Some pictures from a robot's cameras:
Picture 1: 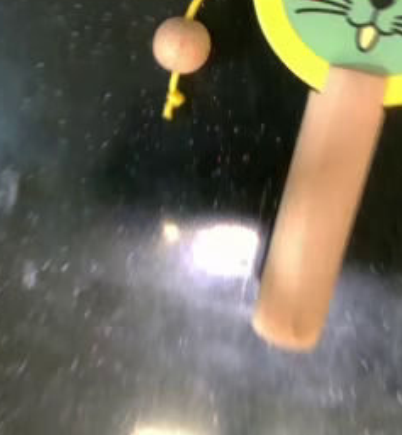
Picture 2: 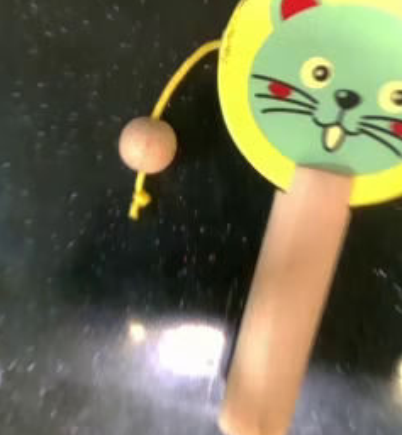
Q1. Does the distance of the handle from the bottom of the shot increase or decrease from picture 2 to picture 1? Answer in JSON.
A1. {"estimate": "increase"}

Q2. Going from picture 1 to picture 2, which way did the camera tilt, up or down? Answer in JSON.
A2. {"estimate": "up"}

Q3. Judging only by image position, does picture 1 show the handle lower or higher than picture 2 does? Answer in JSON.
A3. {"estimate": "higher"}

